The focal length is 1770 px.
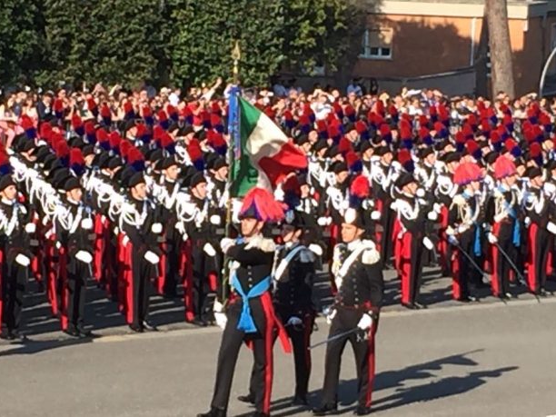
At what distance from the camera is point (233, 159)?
47.9ft

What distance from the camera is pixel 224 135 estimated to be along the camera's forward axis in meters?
22.3

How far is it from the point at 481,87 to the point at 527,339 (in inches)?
1095

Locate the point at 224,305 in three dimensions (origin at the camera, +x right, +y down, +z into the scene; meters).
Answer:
(-0.40, 0.74, 13.46)

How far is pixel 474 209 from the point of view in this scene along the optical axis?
20228 millimetres

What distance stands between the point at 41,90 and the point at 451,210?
15.2 meters

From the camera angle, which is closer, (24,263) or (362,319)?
(362,319)

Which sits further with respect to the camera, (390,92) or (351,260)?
(390,92)

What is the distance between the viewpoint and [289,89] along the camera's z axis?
117ft

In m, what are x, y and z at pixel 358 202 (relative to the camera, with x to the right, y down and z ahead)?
(0.64, -0.05, 14.19)

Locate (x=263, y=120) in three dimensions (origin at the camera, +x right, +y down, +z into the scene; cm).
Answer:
(-12, -73, 1473)

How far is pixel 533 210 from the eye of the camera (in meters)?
20.8

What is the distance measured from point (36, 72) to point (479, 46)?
16563mm

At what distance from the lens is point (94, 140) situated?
22.1 metres

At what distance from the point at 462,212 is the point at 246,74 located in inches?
671

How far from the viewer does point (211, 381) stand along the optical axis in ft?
48.0

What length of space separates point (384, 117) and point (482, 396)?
12.6 metres

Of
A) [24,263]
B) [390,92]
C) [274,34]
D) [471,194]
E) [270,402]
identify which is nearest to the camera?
[270,402]

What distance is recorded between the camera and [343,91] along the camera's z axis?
1765 inches

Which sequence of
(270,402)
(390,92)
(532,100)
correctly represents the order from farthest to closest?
(390,92)
(532,100)
(270,402)

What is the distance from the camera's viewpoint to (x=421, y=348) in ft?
54.4

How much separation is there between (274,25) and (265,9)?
1.29ft

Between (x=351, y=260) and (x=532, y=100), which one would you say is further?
(x=532, y=100)
